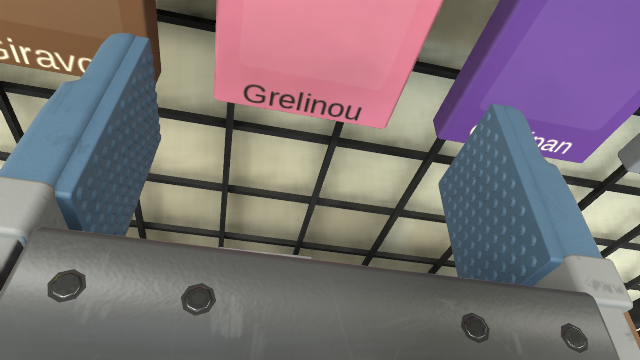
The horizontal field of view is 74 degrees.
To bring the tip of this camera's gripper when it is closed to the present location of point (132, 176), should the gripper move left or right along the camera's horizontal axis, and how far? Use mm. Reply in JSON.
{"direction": "left", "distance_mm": 48}

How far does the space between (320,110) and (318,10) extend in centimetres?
5.2

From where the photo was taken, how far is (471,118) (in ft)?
0.694

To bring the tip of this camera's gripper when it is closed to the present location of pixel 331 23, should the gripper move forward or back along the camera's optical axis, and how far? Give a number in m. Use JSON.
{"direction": "forward", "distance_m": 0.044}

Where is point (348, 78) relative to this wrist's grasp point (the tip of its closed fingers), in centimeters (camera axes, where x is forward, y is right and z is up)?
(6.4, 1.4, 2.9)

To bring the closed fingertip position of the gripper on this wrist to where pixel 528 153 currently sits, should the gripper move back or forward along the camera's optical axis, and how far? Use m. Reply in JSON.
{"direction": "back", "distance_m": 0.020}

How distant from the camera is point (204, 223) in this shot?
1.546 feet

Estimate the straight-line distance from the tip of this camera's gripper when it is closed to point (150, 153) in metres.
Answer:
0.051

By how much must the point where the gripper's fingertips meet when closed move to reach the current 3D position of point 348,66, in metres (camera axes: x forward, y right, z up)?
(0.059, 0.013, 0.033)

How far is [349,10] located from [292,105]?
55 mm

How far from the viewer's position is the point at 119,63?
99mm

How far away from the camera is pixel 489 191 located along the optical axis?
0.117 m

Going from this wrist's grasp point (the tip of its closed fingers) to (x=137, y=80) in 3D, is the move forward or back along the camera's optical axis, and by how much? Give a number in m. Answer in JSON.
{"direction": "back", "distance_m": 0.029}

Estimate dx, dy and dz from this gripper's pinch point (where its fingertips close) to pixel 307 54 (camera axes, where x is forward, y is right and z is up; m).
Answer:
(0.055, -0.005, 0.037)

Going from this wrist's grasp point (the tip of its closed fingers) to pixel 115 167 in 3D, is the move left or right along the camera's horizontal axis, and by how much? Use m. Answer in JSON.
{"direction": "left", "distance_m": 0.046}

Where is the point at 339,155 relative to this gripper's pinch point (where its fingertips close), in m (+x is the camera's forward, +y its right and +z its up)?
(0.253, 0.018, 0.004)

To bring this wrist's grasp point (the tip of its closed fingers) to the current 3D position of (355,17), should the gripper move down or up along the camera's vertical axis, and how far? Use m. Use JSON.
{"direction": "up", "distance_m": 0.048}

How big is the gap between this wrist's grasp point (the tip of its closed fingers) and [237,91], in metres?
0.084

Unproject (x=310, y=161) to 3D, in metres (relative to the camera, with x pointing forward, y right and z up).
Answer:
(0.390, -0.009, 0.017)

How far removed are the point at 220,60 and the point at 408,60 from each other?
8.3 centimetres
